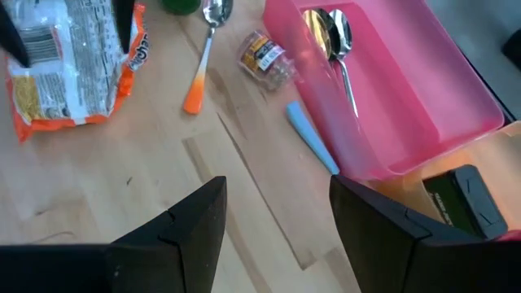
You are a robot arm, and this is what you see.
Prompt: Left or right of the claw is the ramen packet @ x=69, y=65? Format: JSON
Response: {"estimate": "left"}

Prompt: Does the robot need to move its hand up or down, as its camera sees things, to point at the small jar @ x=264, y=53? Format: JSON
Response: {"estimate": "up"}

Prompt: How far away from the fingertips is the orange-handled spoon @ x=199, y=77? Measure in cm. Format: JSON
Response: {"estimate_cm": 19.9}

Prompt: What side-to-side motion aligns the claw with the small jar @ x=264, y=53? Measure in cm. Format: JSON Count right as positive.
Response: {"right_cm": -0.6}

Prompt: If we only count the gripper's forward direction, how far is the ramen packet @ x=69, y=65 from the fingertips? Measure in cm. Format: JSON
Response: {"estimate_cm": 12.2}

